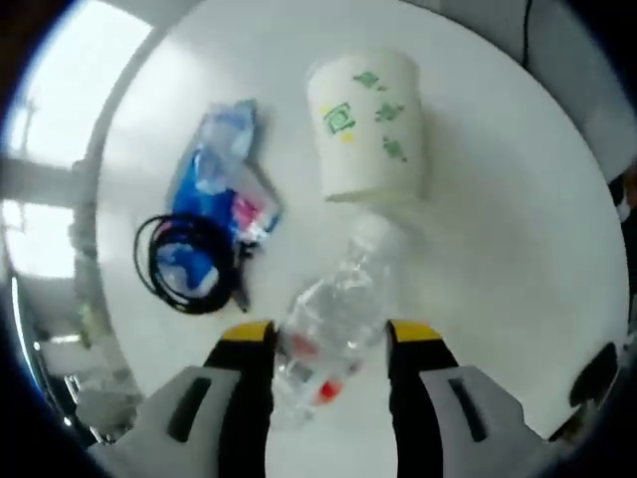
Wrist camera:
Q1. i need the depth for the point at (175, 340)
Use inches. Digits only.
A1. 8.6

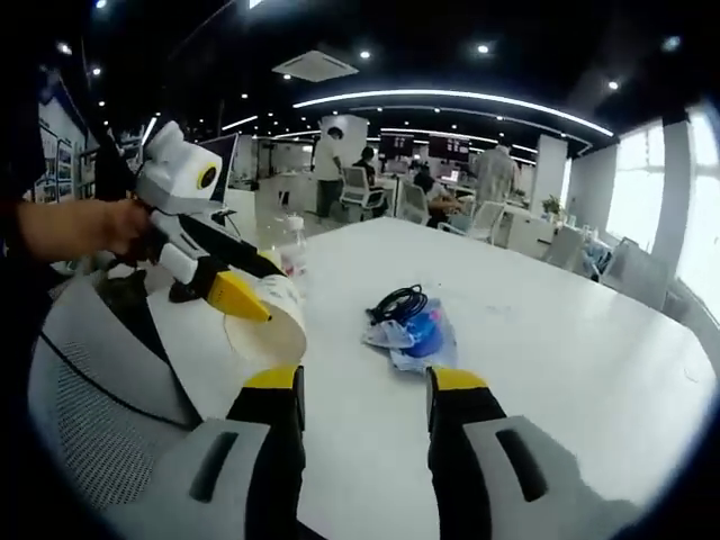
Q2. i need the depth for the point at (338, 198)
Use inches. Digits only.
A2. 142.4

